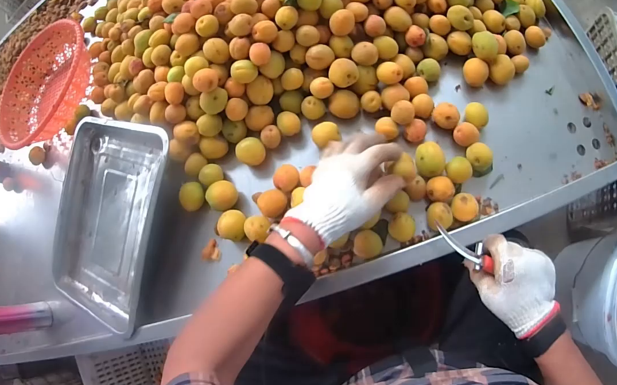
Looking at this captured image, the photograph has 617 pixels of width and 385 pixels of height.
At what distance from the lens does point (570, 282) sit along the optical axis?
588mm

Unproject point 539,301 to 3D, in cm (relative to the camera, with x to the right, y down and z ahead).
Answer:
(26.4, 12.0, 32.3)

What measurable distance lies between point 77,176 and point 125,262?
0.205m

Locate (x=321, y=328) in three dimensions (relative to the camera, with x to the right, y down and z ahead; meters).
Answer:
(0.028, 0.293, 0.715)

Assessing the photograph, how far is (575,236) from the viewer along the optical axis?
2.307ft

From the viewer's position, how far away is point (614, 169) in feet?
1.234

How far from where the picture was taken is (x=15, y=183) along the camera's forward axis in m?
0.656

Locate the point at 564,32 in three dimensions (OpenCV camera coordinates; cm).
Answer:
(46.1, -29.8, 46.0)

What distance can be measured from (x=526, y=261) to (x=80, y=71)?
85.1 centimetres

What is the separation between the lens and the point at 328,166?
415 millimetres

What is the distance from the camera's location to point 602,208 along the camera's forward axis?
59.3cm

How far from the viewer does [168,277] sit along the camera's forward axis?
59.3 cm

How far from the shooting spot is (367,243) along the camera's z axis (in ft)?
1.535

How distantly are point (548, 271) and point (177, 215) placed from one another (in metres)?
0.571

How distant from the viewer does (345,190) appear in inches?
15.36
